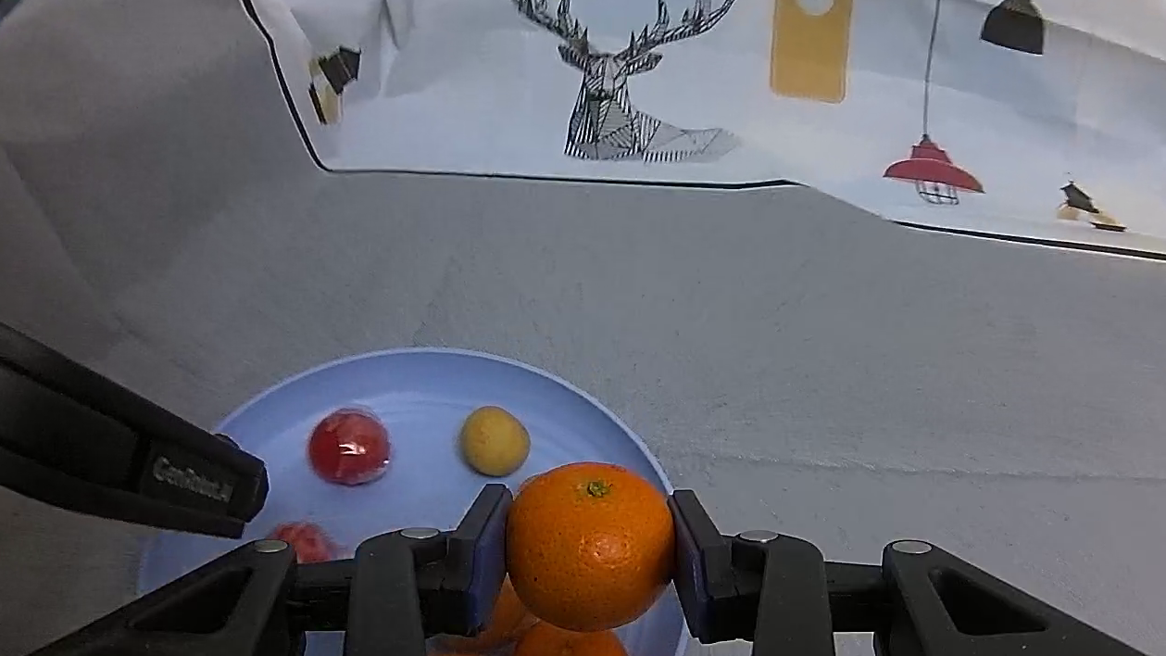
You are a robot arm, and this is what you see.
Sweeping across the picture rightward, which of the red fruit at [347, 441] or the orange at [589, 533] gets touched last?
The orange.
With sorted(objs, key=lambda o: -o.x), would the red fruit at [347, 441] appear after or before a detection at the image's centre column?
After.
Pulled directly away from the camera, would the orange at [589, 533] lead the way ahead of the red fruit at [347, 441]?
No.
